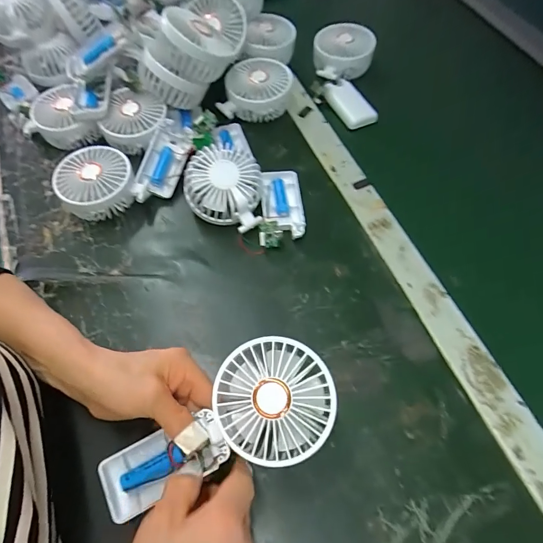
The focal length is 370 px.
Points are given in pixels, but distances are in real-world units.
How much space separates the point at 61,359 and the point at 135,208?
228mm

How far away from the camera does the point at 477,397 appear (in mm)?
350

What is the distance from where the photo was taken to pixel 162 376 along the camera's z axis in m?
0.26

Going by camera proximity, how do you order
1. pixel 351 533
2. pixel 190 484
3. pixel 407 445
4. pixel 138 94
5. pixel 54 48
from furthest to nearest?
pixel 54 48
pixel 138 94
pixel 407 445
pixel 351 533
pixel 190 484

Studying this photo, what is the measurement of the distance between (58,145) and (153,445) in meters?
0.42

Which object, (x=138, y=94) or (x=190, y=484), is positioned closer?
(x=190, y=484)

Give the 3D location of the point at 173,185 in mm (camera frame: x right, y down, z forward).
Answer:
(-123, -106, 450)

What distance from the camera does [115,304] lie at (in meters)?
0.38

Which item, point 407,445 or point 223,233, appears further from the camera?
point 223,233

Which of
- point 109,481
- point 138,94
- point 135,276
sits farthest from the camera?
point 138,94

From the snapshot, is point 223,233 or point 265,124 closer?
point 223,233

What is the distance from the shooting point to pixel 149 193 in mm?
449

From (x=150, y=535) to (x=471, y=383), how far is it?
0.988ft

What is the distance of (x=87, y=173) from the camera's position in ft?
1.37

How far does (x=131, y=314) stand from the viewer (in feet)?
1.24

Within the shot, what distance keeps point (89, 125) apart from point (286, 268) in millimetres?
317

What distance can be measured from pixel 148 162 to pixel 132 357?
27.4cm

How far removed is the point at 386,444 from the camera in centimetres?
32.6

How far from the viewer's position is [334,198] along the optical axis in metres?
0.46

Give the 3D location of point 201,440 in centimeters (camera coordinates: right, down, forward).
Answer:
(-5.1, 12.1, 25.6)

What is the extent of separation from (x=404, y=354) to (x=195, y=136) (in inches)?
14.13

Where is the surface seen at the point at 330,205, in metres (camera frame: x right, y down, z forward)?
(0.069, -0.079, 0.452)

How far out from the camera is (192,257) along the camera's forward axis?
16.19 inches
